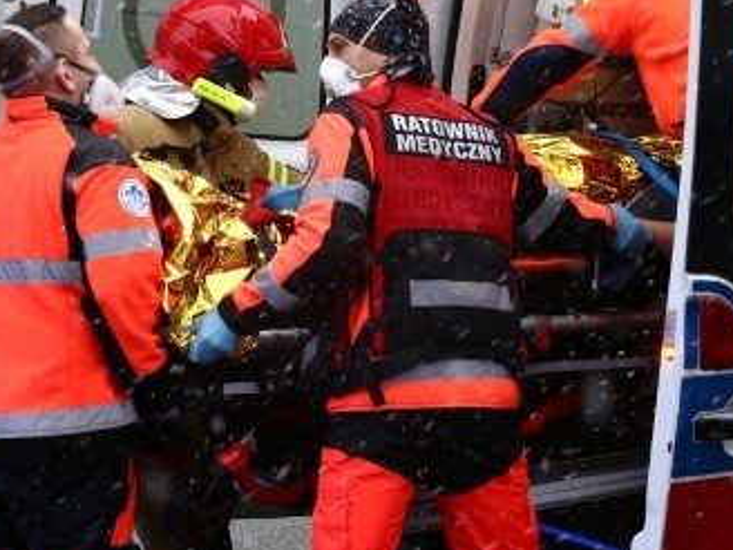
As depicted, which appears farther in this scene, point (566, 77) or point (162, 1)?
point (162, 1)

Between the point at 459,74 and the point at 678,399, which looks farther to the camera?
the point at 459,74

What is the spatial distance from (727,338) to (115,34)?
105 inches

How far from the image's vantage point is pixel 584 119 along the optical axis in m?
5.76

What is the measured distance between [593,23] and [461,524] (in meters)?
1.36

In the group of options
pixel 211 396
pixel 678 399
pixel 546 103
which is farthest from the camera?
pixel 546 103

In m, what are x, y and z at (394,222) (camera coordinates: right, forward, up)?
(0.06, 4.30, 0.11)

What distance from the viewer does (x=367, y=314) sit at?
14.1 feet

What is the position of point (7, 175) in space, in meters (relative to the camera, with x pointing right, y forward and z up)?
(-0.81, 4.49, 0.23)

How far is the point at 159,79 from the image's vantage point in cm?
512

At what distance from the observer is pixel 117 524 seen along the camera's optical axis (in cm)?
450

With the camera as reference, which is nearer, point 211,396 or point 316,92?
point 211,396

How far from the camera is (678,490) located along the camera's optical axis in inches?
152

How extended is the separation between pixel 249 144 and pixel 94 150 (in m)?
0.85

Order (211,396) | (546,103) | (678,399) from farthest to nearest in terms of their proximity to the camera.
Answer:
(546,103) → (211,396) → (678,399)

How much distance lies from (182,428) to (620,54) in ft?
4.94

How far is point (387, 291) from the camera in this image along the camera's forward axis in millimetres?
4294

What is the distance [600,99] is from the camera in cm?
584

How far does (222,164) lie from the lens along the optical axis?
521 centimetres

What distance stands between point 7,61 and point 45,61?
9 centimetres

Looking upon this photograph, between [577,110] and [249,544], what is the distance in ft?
7.61

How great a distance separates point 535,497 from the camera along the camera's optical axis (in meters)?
4.65

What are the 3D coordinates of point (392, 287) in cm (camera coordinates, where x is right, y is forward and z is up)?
(6, 429, -3)
